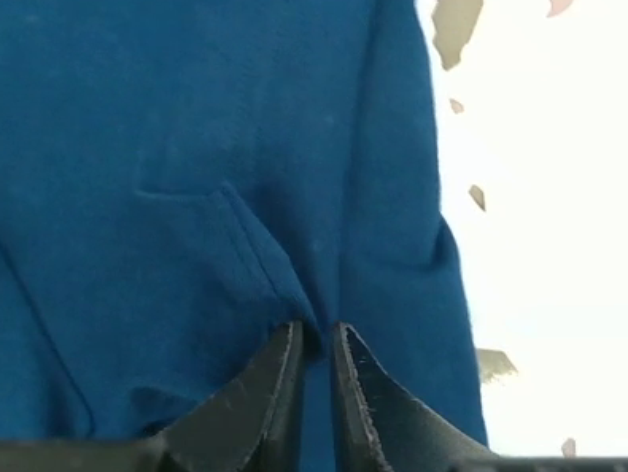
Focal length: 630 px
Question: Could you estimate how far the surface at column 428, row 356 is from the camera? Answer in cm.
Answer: 17.1 centimeters

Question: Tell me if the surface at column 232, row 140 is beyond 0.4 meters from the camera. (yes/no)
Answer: no

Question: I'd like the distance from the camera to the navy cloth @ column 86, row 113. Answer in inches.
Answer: 6.6 inches

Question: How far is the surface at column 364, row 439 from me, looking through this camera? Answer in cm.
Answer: 7.9 centimeters

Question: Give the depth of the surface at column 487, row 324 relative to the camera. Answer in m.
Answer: 0.183 meters

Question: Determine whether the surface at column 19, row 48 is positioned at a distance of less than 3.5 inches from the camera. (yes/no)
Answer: no

